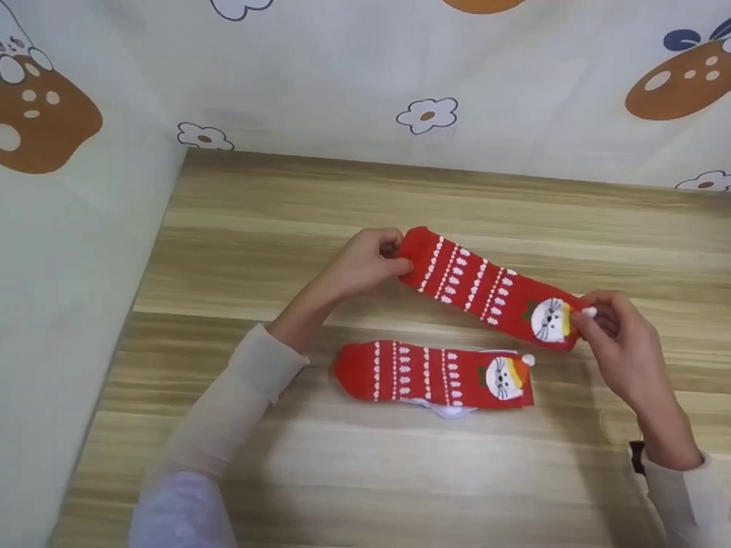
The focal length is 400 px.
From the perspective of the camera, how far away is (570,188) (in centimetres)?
66.4

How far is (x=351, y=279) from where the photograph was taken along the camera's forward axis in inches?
18.10

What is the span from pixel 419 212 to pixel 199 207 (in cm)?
36.2

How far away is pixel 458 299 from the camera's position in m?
0.524

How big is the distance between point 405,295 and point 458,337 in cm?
10.3

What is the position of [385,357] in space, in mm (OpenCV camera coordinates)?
(27, 113, 540)

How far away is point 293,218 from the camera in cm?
66.0

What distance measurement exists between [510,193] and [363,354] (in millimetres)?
375

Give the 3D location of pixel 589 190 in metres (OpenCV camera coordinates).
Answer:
(0.389, -0.144, 0.662)

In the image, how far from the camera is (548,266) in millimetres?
628

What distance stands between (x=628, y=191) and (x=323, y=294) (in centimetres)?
57.3

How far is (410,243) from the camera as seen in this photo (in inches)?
20.11

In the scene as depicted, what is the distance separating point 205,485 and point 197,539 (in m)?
0.062

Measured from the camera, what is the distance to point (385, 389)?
0.526 m

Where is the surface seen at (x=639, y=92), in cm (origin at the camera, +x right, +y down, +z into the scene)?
(35.3, -23.3, 48.6)

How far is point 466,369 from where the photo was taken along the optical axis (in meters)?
0.537

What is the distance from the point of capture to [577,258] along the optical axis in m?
0.632

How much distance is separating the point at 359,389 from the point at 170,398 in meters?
0.244
